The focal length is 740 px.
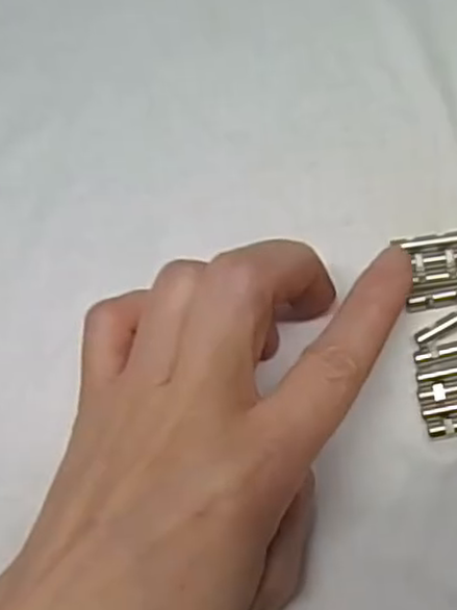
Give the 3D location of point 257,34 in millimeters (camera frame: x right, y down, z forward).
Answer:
(10, -80, 235)

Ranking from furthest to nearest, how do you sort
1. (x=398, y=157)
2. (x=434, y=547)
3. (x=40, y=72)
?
(x=40, y=72), (x=398, y=157), (x=434, y=547)

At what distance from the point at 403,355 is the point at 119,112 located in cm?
11.5

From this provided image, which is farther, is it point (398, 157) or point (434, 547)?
point (398, 157)

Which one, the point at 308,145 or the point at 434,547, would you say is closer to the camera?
the point at 434,547

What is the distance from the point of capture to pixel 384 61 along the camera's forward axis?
0.734ft

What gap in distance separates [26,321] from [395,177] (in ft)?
0.387

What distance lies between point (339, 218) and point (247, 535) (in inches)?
3.82

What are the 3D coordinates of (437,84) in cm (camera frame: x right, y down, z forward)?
(6.1, -6.3, 21.8)

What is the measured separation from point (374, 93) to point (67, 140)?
95 mm

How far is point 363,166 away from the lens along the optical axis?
0.721 feet

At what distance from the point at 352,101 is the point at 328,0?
32 millimetres

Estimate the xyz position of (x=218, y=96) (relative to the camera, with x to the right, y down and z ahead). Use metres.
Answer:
(-0.002, -0.062, 0.234)

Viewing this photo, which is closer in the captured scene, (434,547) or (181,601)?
(181,601)

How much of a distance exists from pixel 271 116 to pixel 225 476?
114 mm

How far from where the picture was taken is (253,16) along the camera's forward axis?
23.6 centimetres

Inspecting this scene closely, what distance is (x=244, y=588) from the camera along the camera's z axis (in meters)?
0.172

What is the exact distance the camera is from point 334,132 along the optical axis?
0.224 metres

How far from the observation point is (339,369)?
17.9 centimetres

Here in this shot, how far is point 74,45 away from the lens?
248 millimetres

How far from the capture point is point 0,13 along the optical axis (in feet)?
0.844

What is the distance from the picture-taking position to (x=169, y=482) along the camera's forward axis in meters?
0.171

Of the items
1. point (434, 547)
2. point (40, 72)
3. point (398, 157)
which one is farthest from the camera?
point (40, 72)
